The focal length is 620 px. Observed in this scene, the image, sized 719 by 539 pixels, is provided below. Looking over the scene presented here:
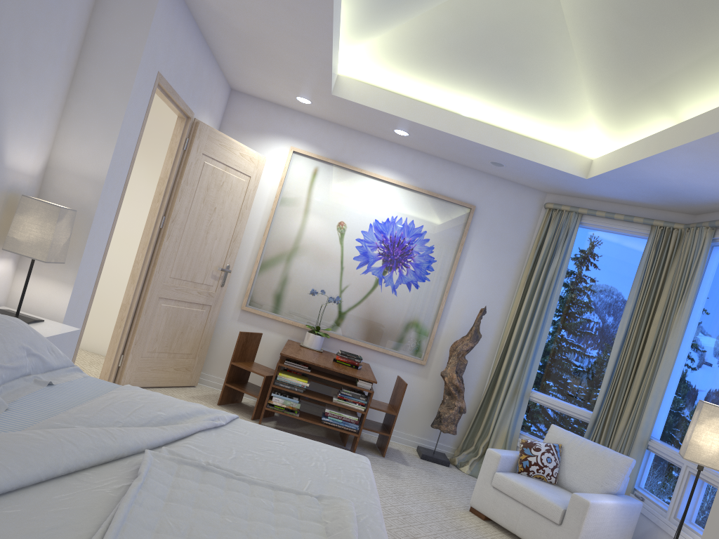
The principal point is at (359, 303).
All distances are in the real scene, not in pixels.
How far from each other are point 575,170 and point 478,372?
75.5 inches

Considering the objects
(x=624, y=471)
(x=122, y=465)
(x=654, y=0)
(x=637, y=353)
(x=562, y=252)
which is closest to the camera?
(x=122, y=465)

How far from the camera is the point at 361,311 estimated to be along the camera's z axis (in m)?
5.43

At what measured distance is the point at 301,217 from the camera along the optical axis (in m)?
5.36

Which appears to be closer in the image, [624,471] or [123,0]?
[123,0]

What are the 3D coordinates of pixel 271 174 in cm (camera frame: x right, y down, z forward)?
(-76, -110, 534)

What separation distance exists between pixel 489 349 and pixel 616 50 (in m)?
2.67

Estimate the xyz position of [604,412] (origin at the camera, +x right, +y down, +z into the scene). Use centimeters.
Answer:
(189, 85, 481)

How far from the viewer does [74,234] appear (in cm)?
323

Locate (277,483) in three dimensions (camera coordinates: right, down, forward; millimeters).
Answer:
(-279, 616, 2122)

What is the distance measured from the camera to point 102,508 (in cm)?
155

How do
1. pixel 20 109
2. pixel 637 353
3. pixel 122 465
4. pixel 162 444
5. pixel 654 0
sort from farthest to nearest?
pixel 637 353 > pixel 654 0 > pixel 20 109 > pixel 162 444 > pixel 122 465

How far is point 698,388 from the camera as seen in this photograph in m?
4.16

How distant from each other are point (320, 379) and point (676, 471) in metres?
2.77

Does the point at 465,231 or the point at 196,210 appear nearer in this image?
the point at 196,210

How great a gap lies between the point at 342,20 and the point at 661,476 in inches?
143

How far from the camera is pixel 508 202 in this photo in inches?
215

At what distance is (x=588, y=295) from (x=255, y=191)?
9.52 feet

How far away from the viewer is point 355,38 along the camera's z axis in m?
4.22

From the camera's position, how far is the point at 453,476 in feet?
16.3

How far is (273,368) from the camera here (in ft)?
17.8

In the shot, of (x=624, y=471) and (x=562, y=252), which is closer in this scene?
(x=624, y=471)

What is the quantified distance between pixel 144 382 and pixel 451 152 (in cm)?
303
